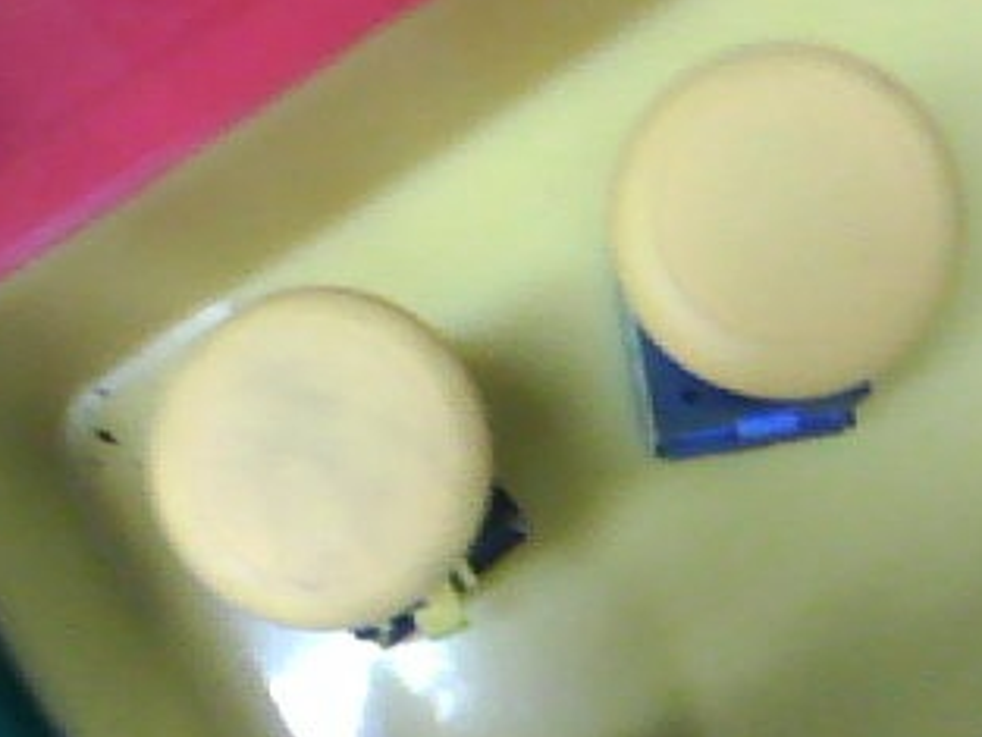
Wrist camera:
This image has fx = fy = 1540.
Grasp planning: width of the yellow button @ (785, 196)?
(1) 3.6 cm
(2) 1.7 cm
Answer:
1
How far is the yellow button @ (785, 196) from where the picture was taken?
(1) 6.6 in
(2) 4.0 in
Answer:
1
